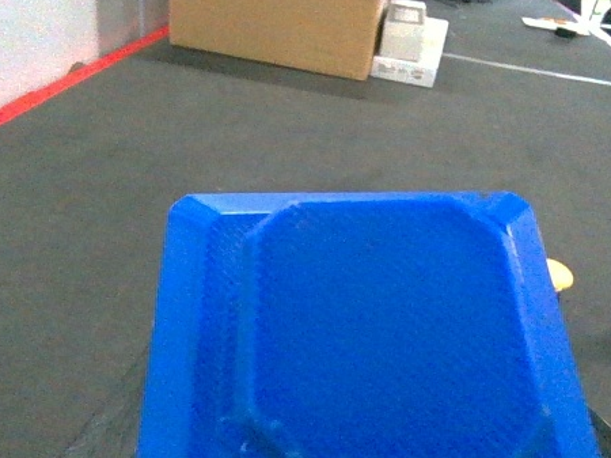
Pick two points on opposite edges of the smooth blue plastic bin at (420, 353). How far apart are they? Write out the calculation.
True span ≈ 5.1 cm
Edge pixels: (150, 353), (570, 353)
Apparent span = 570 − 150 = 420 px
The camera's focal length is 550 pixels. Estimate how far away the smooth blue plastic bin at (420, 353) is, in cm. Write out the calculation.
Distance = focal length × true span / apparent span = 550 × 5.1 / 420 = 6.7 cm
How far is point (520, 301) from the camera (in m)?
0.065
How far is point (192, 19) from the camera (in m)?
1.219
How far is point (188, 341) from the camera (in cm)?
6.6
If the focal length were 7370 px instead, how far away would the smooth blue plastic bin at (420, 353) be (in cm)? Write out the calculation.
Distance = focal length × true span / apparent span = 7370 × 5.1 / 420 = 89.5 cm
